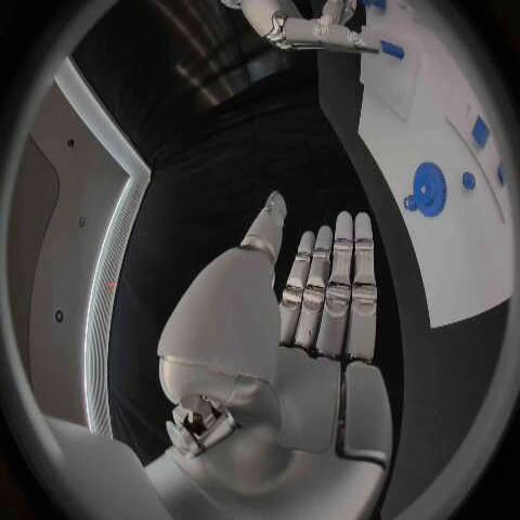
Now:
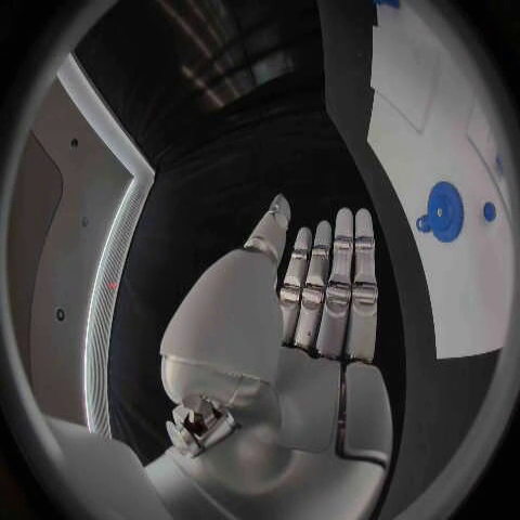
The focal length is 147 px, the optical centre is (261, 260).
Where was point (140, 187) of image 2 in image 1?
[136, 186]
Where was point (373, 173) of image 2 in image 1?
[364, 163]
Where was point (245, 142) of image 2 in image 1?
[240, 139]
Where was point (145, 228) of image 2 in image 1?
[142, 227]
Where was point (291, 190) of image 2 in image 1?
[287, 186]
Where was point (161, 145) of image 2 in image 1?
[157, 145]
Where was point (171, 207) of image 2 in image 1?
[168, 205]
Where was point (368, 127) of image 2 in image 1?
[359, 119]
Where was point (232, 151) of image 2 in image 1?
[227, 148]
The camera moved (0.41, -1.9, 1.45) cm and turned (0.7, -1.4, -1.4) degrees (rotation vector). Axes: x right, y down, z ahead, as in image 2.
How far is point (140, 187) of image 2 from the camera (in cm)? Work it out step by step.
Match in image 1: (136, 186)
Lens distortion: too large to triangulate
Estimated depth ~ 126.4 cm
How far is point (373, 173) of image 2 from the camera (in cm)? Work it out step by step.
Match in image 1: (364, 163)
Lens distortion: too large to triangulate
Estimated depth ~ 25.6 cm
